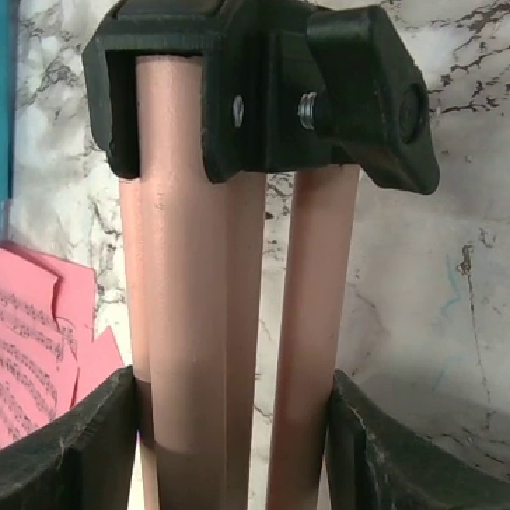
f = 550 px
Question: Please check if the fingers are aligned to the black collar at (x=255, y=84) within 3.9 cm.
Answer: No

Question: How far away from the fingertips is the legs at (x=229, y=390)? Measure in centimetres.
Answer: 3.9 cm

